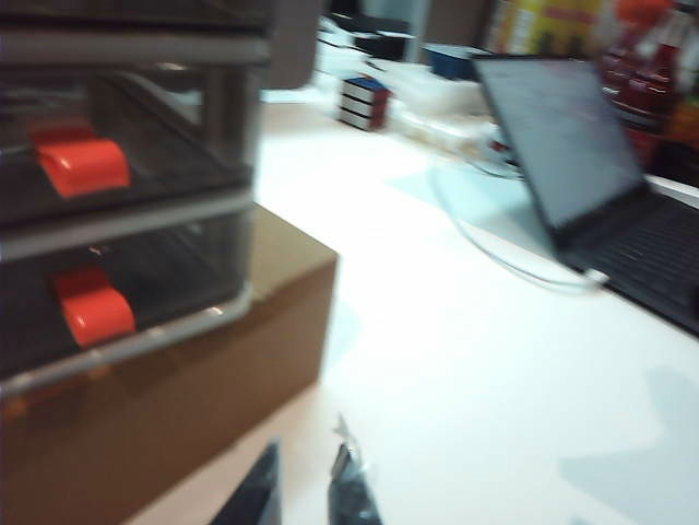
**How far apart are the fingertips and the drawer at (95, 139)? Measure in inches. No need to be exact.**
4 inches

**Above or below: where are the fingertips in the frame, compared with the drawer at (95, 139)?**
below

